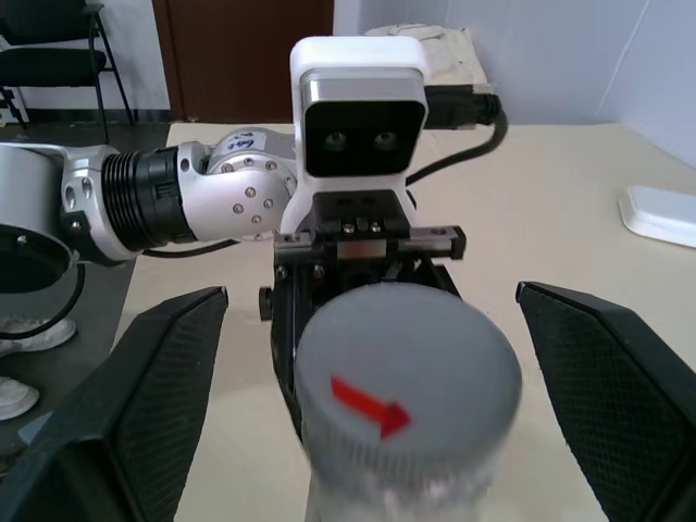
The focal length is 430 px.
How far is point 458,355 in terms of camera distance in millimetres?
92

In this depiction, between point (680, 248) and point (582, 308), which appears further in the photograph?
point (680, 248)

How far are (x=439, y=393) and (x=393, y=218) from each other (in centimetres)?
9.1

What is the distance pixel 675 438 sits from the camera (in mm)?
58

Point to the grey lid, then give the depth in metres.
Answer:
(405, 386), 0.083 metres

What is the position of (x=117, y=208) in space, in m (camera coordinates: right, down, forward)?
(-0.120, -0.026, 0.233)

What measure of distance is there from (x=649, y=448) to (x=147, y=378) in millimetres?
74

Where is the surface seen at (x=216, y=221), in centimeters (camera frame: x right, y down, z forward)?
(-7.0, -1.9, 24.3)

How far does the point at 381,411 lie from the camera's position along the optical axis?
7.8cm

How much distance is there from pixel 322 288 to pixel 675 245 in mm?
538

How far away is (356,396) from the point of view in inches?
3.16

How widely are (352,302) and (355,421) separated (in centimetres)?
2.9

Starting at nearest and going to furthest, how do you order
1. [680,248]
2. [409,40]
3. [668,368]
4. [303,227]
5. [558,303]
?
[668,368]
[558,303]
[409,40]
[303,227]
[680,248]

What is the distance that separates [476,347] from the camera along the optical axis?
95mm

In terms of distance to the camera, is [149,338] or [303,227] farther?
[303,227]

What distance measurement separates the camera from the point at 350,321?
9.4 cm

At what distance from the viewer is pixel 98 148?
0.241 metres

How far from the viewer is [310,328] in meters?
0.094
